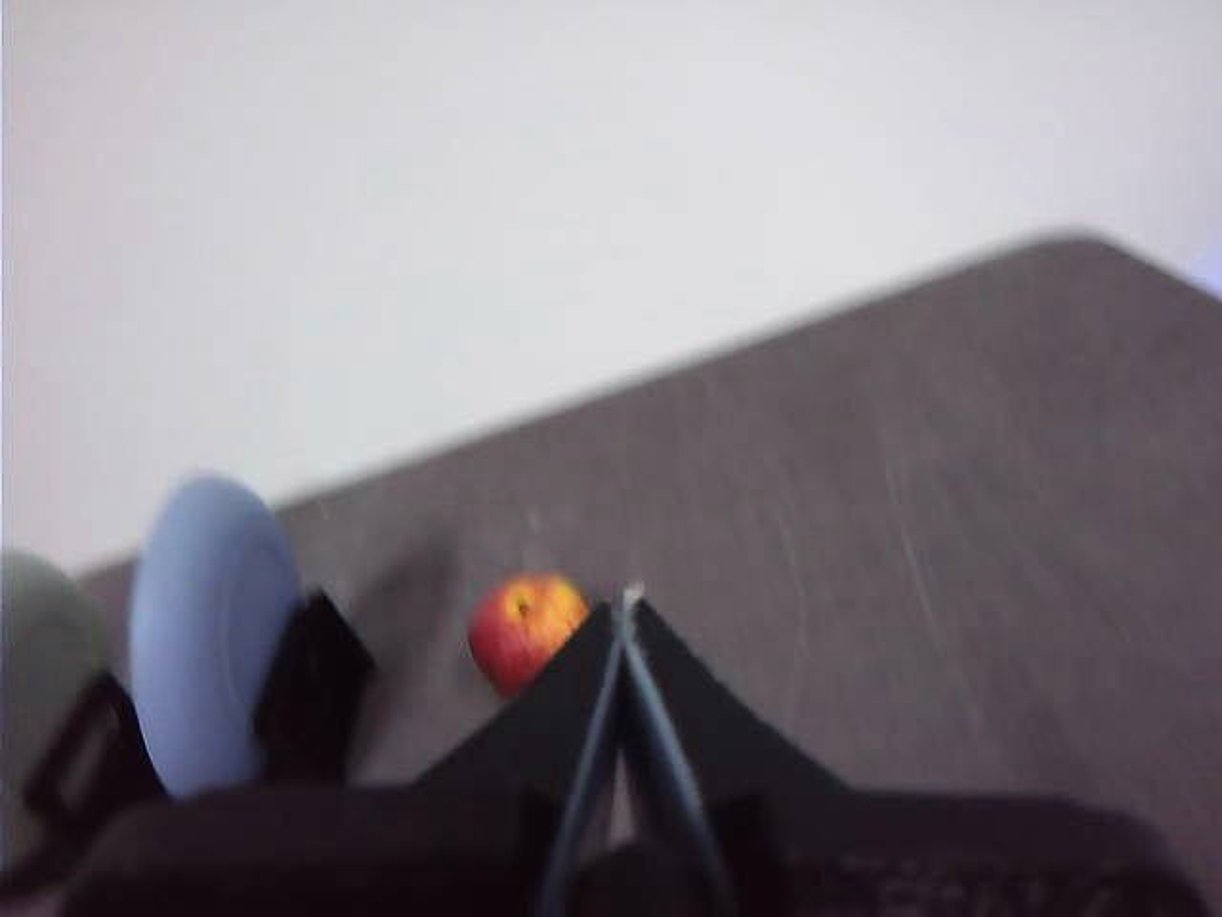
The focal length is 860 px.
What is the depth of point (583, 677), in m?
0.102
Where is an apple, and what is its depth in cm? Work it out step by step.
Location: (526, 627)
Edge pixels: (480, 668), (568, 580)
Size in pixels = √((568 − 480)² + (668 − 580)²) = 124 px
Physical size ≈ 7.1 cm
Depth = focal length × physical size / size in pixels = 860 × 7.1 / 124 = 49.2 cm
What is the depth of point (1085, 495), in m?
0.518
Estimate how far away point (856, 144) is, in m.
0.738
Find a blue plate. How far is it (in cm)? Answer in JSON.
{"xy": [212, 619], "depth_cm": 44.6}
